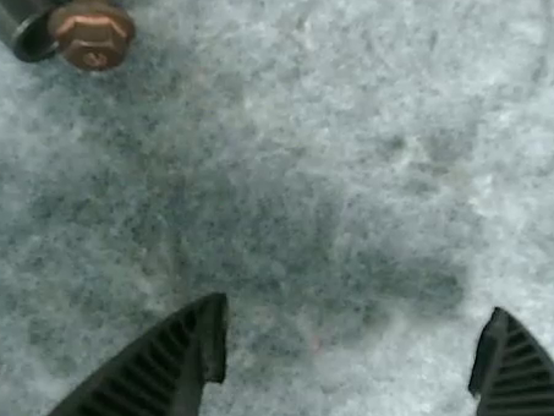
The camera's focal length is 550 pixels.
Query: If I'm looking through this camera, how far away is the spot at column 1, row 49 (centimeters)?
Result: 14.5 cm.
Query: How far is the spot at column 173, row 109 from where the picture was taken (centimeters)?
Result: 14.2 cm.
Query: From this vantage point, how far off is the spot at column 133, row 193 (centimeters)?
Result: 14.0 cm.
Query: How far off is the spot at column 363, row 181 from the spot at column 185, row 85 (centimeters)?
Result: 5.3 cm.
